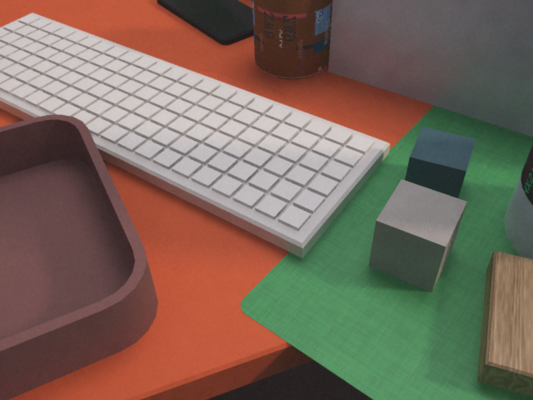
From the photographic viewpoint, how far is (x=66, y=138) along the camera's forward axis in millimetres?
427

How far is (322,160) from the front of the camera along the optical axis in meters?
0.41

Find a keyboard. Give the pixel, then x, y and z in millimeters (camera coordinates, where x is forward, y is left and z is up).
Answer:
[191,131], at (441, 60, 55)

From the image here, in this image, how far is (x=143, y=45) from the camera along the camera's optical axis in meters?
0.58

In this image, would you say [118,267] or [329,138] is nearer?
[118,267]

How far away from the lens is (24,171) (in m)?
0.43

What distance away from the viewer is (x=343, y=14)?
1.601 ft

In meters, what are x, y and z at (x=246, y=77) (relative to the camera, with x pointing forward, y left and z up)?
(0.531, 0.020, 0.119)

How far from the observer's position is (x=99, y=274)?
1.167 ft

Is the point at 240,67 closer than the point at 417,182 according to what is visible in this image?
No

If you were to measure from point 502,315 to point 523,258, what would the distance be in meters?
0.05

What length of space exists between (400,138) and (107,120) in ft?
0.80

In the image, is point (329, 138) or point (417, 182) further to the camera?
point (329, 138)

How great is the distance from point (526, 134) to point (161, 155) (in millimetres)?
298

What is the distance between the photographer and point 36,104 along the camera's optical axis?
1.555 ft

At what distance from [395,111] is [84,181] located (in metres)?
0.27

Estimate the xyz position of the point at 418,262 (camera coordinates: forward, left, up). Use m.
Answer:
(0.333, -0.092, -0.038)

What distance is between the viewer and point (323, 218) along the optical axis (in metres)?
0.37
